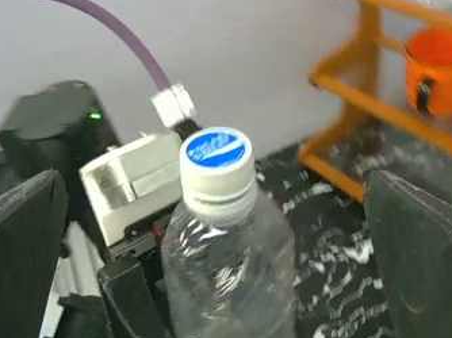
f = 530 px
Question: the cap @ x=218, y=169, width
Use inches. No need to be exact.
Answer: The cap @ x=218, y=169 measures 1 inch across.

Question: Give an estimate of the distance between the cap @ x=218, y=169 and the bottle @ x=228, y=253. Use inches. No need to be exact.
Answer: The actual distance between the cap @ x=218, y=169 and the bottle @ x=228, y=253 is close to 2 inches.

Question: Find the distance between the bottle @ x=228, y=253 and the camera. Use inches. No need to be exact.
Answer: The distance from the camera to the bottle @ x=228, y=253 is 9 inches.

